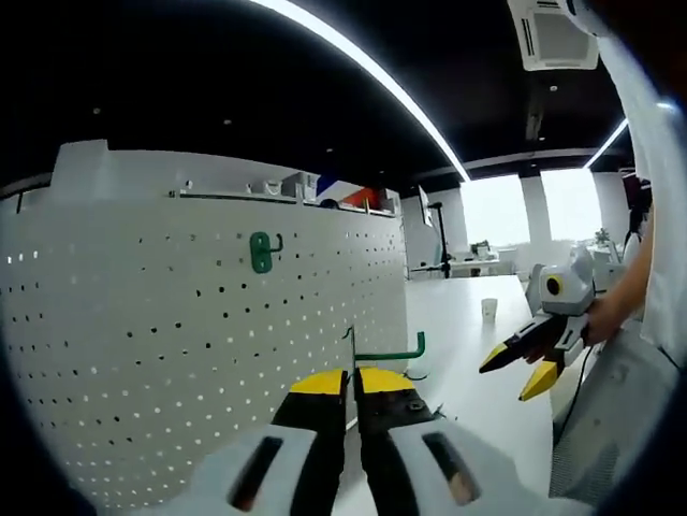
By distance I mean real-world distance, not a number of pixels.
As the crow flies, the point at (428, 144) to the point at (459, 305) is 3.5 meters.
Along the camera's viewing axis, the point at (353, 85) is 2.0 meters out.
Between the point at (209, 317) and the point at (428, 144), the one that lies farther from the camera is the point at (428, 144).
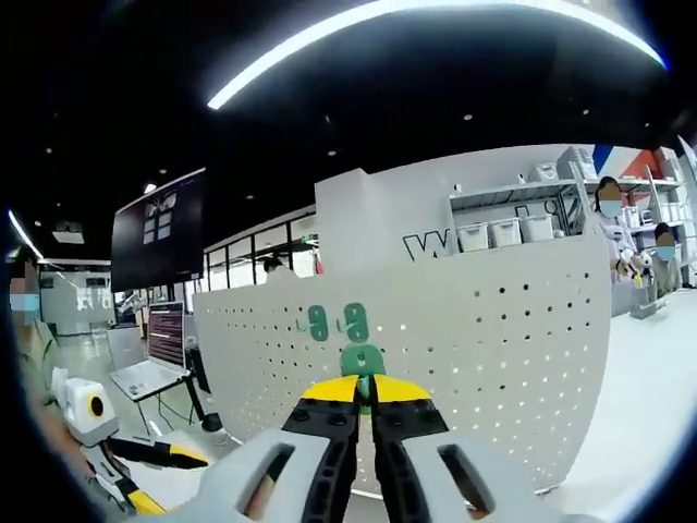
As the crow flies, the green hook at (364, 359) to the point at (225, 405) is 0.5 meters.
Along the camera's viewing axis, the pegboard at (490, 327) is 0.2 meters out.
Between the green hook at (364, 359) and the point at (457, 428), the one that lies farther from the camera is the point at (457, 428).
